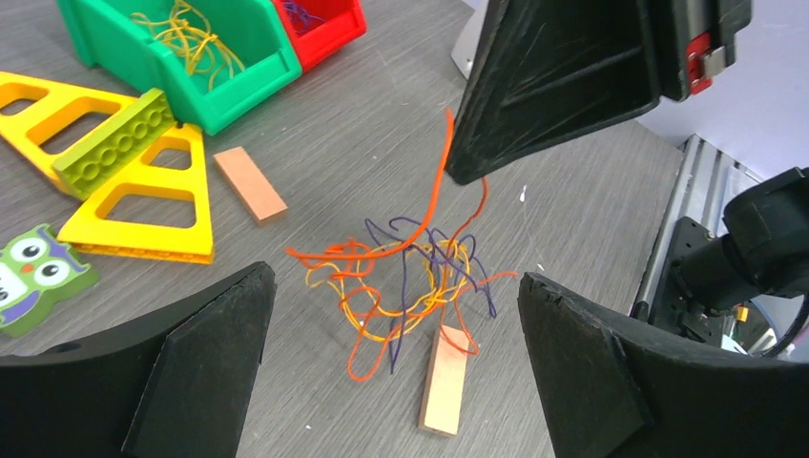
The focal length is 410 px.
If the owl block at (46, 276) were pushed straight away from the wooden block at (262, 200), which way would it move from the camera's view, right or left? left
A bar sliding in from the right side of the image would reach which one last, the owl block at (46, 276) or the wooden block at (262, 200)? the owl block
